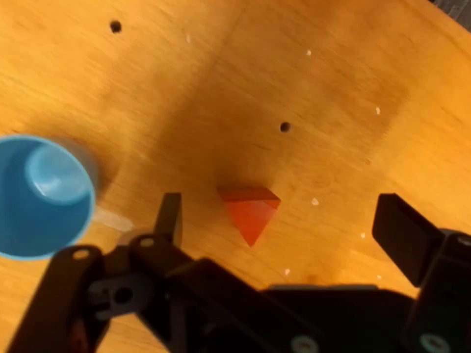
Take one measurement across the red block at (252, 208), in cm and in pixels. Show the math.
Actual span: about 3.9 cm
Opposite edges: (233, 219), (277, 196)
Span in the image = sqrt((277 - 233)^2 + (219 - 196)^2) = 50 px
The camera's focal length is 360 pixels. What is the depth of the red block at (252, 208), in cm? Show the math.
Depth = focal length * actual span / span in the image = 360 * 3.9 / 50 = 28.1 cm
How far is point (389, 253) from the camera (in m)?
0.149
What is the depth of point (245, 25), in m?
0.291
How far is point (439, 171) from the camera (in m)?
0.342
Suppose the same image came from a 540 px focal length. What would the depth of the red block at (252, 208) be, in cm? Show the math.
Depth = focal length * actual span / span in the image = 540 * 3.9 / 50 = 42.1 cm
